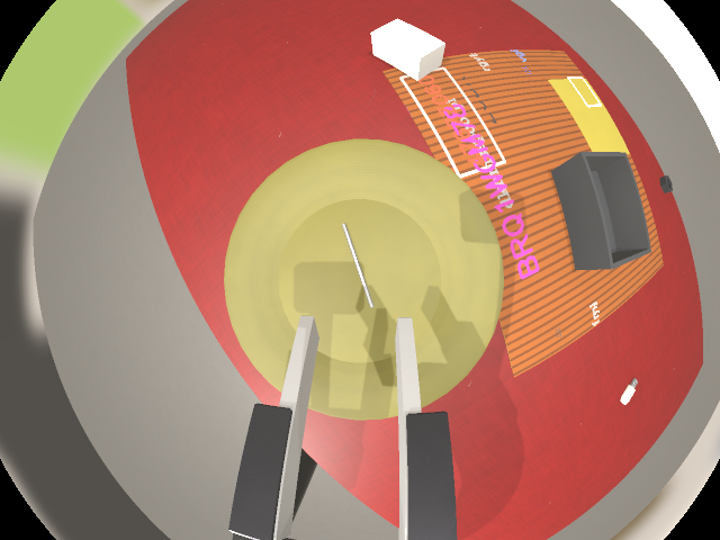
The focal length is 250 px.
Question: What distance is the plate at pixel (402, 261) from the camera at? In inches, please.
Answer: 8.4 inches.

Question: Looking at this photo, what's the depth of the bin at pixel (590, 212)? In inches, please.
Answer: 6.2 inches.

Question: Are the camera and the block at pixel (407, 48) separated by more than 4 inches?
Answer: Yes.

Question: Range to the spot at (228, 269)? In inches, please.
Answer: 8.7 inches.

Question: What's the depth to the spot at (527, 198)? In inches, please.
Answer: 8.0 inches.

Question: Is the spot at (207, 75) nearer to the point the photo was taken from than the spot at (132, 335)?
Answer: Yes.

